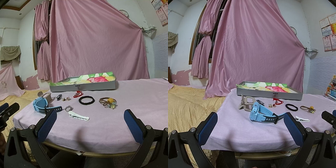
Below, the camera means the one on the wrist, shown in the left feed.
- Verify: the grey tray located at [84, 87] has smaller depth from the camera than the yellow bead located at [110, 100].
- nope
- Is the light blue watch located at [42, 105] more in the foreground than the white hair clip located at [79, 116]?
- nope
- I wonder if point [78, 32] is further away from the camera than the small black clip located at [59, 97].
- yep
